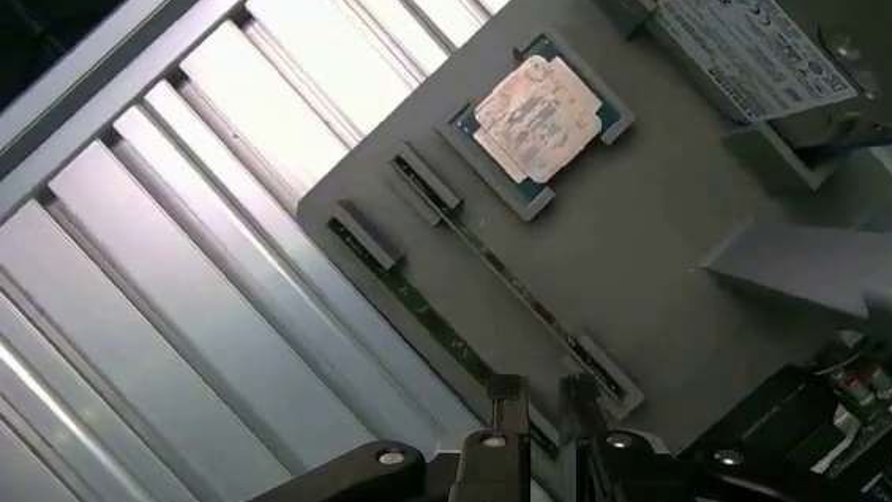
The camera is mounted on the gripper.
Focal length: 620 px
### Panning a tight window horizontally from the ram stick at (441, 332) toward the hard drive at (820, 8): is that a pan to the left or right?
right

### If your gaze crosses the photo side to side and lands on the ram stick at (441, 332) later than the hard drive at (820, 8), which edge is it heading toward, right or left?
left

